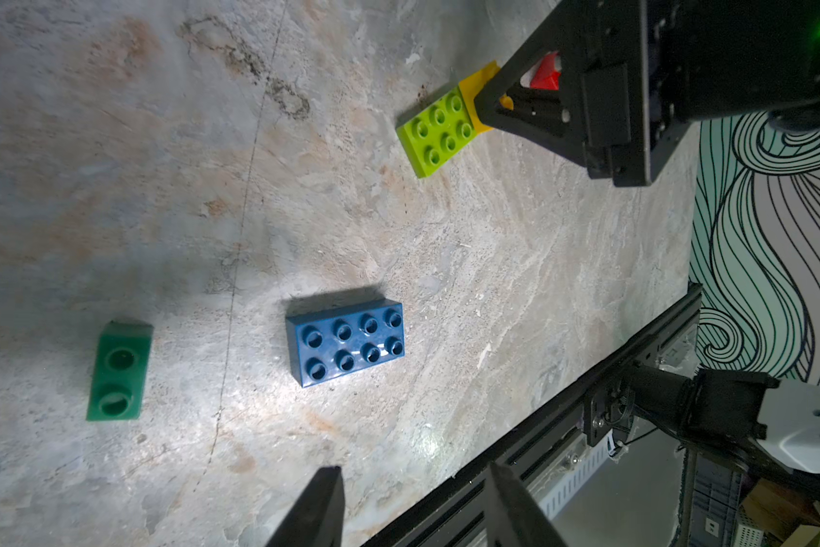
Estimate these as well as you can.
Question: When the gripper slides sideways to push the dark green brick near (122,356), which side of the gripper leads, right or left, from the camera's view?
Answer: Left.

Question: If the image were rotated 180 degrees in its own plane, which side of the dark green brick near (122,356) would the lime green brick near (439,130) be on, right or left?
Answer: Left.

Question: If the image is revealed gradually from the bottom up, which of the lime green brick near (439,130) or the dark green brick near (122,356) appears last?
Answer: The lime green brick.

Question: If a fog effect that thickens with distance were added to this image, which of the dark green brick near (122,356) or the lime green brick near (439,130) would stay more clearly visible?
Answer: The dark green brick.

